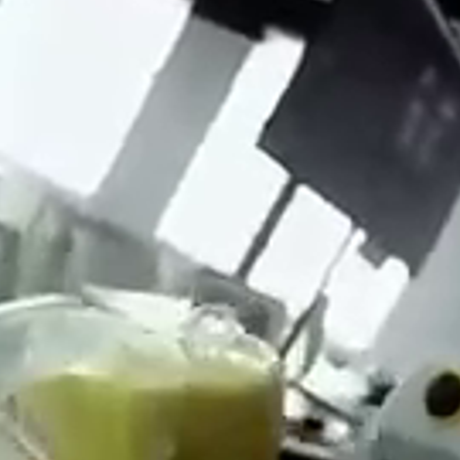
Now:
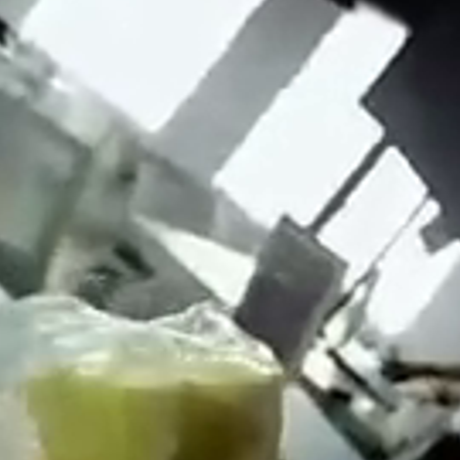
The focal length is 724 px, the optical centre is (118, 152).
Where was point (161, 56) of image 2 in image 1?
[83, 117]
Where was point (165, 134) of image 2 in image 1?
[100, 195]
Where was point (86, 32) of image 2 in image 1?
[4, 108]
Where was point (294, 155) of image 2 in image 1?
[227, 192]
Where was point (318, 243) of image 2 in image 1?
[247, 287]
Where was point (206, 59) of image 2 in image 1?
[126, 115]
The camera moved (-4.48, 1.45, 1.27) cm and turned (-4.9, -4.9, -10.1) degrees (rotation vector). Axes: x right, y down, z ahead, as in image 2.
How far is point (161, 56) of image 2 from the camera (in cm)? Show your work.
In image 1: (83, 117)
Lens distortion: small
Corrected for the turn = (83, 117) rotated by (4.9, 4.9, 10.1) degrees = (157, 55)
Disparity in x = 157 − 161 = -4 px, too small to triangulate
Depth ≈ 475.1 cm
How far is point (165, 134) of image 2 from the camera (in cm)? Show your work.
In image 1: (100, 195)
Lens distortion: small
Corrected for the turn = (100, 195) rotated by (4.9, 4.9, 10.1) degrees = (160, 135)
Disparity in x = 160 − 165 = -5 px, too small to triangulate
Depth ≈ 462.1 cm
